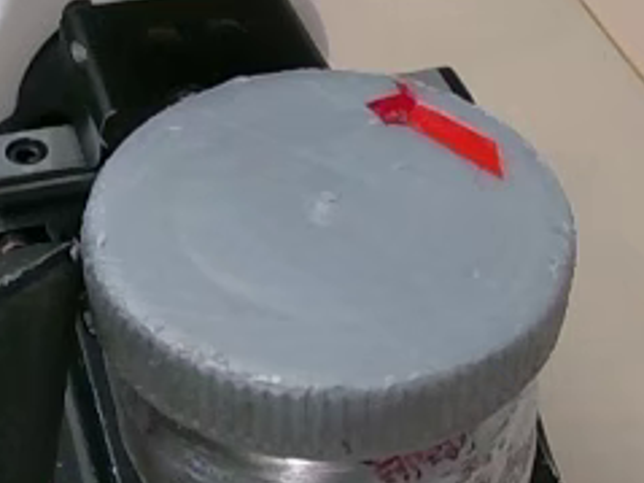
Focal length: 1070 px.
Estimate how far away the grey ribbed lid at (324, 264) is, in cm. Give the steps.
Physical size ≈ 4.4 cm
Endpoints: (84, 264), (572, 264)
Apparent size = 572 − 84 = 488 px
Distance = focal length × physical size / apparent size = 1070 × 4.4 / 488 = 9.6 cm
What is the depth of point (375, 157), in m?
0.11
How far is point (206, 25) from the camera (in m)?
0.16
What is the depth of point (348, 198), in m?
0.10
